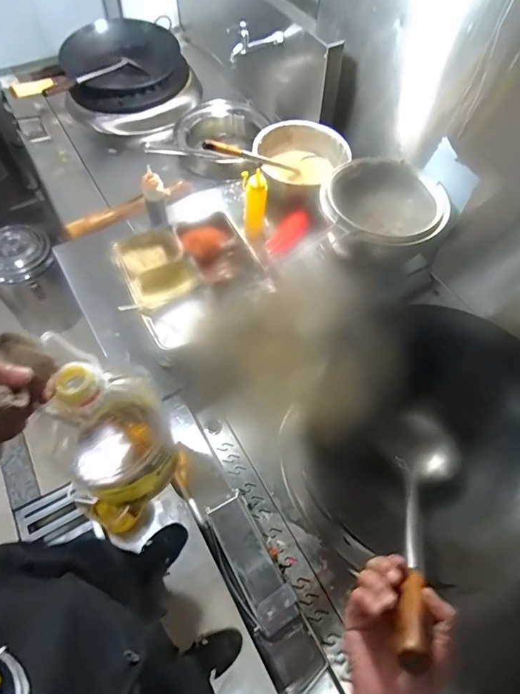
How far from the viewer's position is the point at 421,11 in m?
1.093

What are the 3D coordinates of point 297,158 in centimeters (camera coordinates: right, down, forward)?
(10.3, -51.1, 112.9)

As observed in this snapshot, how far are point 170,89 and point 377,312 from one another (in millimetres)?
992

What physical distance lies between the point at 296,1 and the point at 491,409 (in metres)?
1.125

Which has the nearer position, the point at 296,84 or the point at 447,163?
the point at 447,163

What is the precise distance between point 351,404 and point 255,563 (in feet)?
1.052

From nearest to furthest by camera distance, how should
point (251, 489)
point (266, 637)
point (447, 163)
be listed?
point (266, 637), point (251, 489), point (447, 163)

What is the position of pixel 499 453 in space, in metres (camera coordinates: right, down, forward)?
(0.396, 0.175, 0.695)

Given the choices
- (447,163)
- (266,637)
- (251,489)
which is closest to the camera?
(266,637)

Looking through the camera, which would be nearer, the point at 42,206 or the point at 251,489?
the point at 251,489

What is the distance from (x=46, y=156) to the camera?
121.6cm

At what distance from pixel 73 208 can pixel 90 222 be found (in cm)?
49.5

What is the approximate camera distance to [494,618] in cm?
74.4

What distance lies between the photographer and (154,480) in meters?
0.605

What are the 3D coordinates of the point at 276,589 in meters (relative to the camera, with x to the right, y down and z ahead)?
(0.025, 0.372, 0.649)

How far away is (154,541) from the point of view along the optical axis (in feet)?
4.321

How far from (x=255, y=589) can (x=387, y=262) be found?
0.728 meters

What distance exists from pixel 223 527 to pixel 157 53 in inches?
59.15

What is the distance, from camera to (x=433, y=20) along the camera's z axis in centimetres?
111.7

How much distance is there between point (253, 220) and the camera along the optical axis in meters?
1.048

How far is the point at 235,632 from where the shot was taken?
1.245 m

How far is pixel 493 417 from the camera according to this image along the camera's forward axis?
2.250 ft
